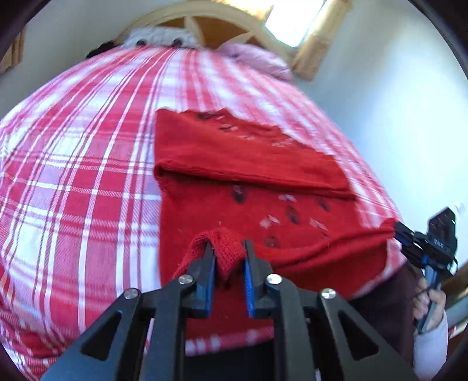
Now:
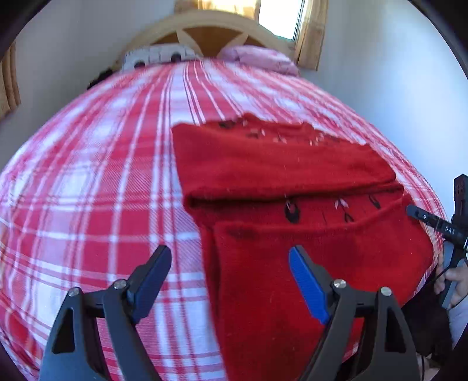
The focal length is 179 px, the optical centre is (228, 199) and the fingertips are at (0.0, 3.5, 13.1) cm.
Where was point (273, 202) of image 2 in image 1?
[225, 184]
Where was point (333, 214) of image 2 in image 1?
[277, 205]
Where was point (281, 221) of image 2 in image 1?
[228, 200]
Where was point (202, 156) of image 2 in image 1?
[175, 138]
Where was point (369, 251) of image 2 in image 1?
[308, 245]
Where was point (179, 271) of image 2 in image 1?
[140, 222]
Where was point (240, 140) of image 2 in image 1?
[210, 130]
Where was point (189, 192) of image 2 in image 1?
[158, 164]
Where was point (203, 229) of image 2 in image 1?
[165, 194]
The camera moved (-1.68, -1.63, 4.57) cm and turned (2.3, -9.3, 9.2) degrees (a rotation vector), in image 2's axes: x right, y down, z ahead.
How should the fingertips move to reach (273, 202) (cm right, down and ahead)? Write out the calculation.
Match in image 1: (225, 184)
Lens distortion: small
Without the rotation = (225, 184) rotated by (-2.3, 9.3, -9.2) degrees = (252, 189)
Parallax in x = 252 - 273 = -21 px
Pixels from centre = 252 - 228 = 24 px
Depth = (focal length × move right - pixels from centre × move ahead) / parallax = (179 × (-1.68) - 24 × 4.57) / (-21) = (-300.72 - 109.68) / (-21) = -410.4 / (-21) = 19.5 cm
Right of the camera = (x - centre x) × depth / focal length = (273 - 228) × 19.5 / 179 = 4.9 cm
Down from the camera = (y - centre y) × depth / focal length = (202 - 199) × 19.5 / 179 = 0.3 cm
Offset = (right, down, depth) - fingertips = (4.9, 0.3, 19.5) - (0.0, 3.5, 13.1) = (4.9, -3.2, 6.4) cm
Between the fingers? no
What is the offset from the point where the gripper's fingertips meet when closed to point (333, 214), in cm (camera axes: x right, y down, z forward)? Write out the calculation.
Match in image 1: (277, 205)
Lens distortion: too large to triangulate
Depth by eye ≈ 18.9 cm
Right of the camera ≈ 12.5 cm
Down from the camera ≈ 1.8 cm
Offset = (right, down, depth) - fingertips = (12.5, 1.8, 18.9) - (0.0, 3.5, 13.1) = (12.5, -1.7, 5.8) cm
Between the fingers? no
